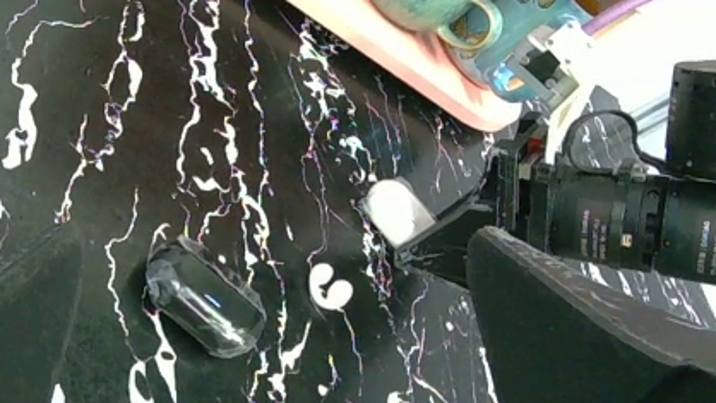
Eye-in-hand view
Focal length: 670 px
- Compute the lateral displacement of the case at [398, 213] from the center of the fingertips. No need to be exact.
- 8 cm right
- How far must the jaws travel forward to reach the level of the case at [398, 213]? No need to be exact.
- 18 cm
